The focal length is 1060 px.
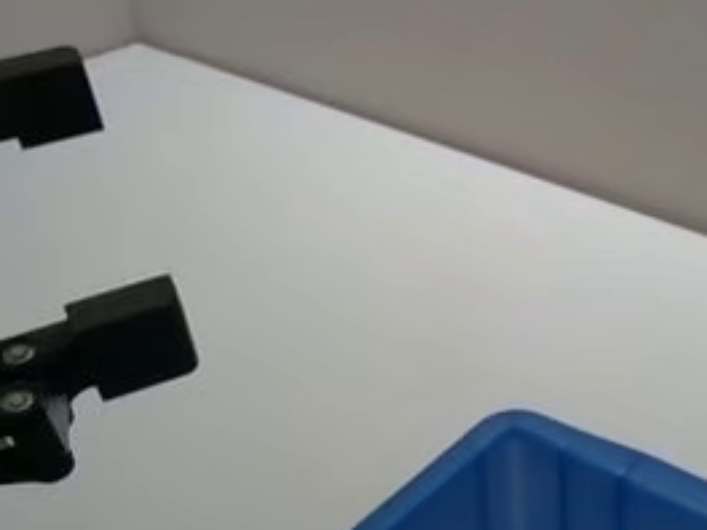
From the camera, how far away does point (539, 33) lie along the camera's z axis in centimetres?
62.4

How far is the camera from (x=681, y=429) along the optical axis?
44.0cm

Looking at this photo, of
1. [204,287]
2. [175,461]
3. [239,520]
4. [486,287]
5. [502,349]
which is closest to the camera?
[239,520]

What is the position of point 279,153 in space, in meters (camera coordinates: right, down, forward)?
(-0.046, -0.072, 0.725)

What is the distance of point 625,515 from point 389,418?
16.6 centimetres

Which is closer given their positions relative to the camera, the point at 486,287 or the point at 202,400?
the point at 202,400

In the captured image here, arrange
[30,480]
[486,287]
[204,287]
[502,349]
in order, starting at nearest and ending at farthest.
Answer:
[30,480]
[502,349]
[486,287]
[204,287]

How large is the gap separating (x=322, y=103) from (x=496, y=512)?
0.496 m

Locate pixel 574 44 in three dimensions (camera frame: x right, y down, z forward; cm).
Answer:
(12.7, -12.7, 60.6)

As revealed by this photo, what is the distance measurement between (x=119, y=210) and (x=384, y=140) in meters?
0.175

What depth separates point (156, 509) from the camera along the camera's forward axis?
0.448 meters

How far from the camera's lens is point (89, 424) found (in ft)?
1.661

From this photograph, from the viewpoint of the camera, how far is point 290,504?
0.439m

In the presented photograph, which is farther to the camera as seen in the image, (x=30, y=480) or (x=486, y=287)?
(x=486, y=287)

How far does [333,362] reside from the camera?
1.705 ft

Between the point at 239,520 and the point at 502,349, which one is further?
the point at 502,349

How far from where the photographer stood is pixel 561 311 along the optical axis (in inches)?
20.77

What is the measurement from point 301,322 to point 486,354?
0.335ft

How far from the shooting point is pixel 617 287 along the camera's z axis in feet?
1.767

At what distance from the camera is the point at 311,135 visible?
2.439ft

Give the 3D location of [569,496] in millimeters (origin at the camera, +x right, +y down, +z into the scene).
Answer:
(72, 78, 343)

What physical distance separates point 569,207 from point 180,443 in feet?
0.880

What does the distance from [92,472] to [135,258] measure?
182 millimetres
